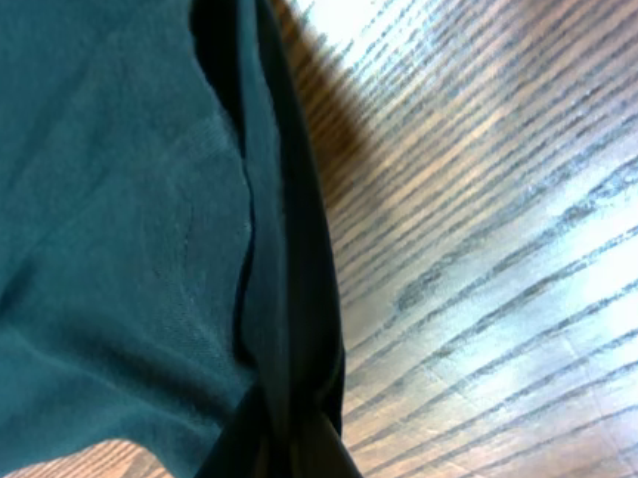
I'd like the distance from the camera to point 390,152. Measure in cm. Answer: 11.4 cm
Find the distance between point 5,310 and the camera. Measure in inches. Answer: 6.8 in
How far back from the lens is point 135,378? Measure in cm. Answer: 16.7 cm
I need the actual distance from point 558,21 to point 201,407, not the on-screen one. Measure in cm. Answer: 14.9 cm
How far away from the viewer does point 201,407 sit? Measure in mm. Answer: 164 mm
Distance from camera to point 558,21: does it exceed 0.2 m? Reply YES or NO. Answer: NO
